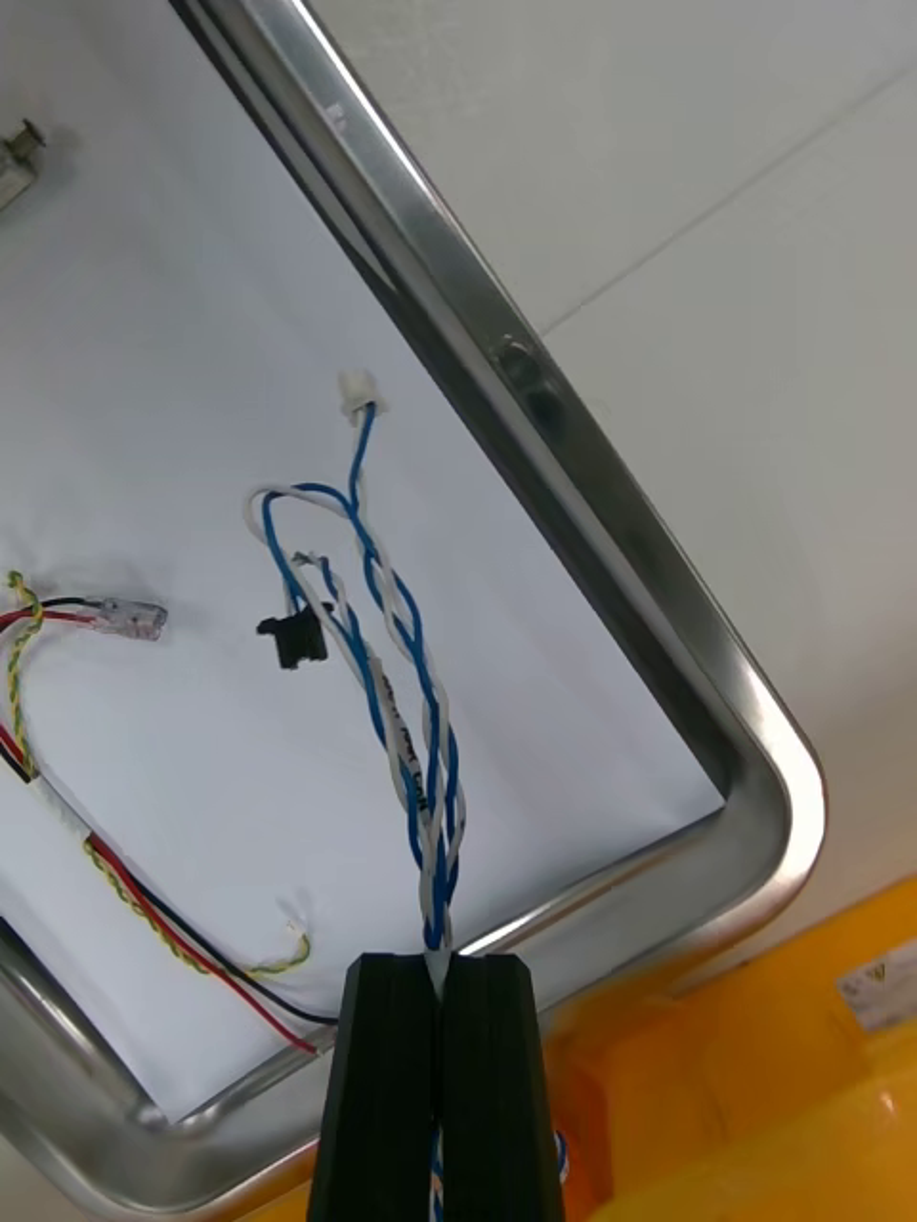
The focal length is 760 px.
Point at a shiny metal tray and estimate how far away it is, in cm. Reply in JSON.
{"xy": [58, 1093], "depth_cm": 23.2}
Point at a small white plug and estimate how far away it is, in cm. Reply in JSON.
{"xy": [354, 388], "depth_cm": 19.8}
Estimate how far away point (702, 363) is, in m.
0.196
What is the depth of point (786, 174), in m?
0.185
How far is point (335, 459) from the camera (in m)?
0.202
